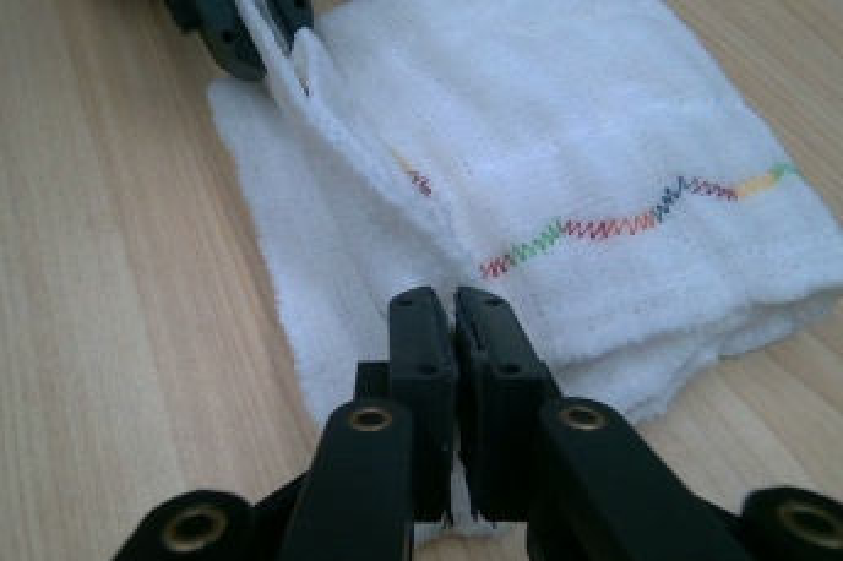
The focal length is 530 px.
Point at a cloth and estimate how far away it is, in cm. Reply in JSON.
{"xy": [518, 150], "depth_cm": 13.2}
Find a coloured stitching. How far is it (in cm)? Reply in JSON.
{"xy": [623, 226], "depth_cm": 12.5}
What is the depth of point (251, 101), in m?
0.164
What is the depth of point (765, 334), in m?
0.137
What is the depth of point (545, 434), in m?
0.066
